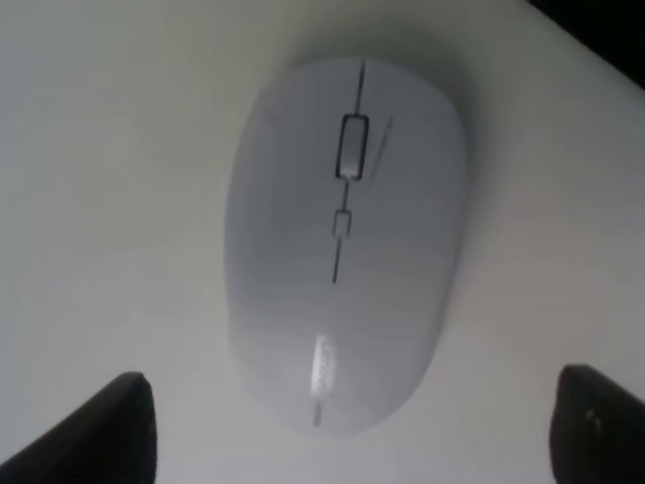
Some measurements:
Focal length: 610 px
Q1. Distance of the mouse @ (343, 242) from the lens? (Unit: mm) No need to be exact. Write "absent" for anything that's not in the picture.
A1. 151

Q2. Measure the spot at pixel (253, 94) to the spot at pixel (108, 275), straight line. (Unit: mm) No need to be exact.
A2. 70

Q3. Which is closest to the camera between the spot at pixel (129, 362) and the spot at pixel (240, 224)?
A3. spot at pixel (240, 224)

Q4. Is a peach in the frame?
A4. no

